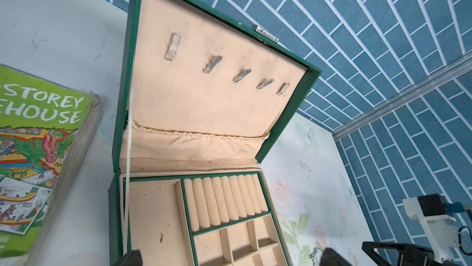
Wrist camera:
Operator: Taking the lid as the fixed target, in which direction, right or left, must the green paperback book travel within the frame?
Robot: Right.
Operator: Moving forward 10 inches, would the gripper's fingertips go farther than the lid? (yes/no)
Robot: Yes.
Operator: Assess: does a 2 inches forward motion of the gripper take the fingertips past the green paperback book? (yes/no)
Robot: No.
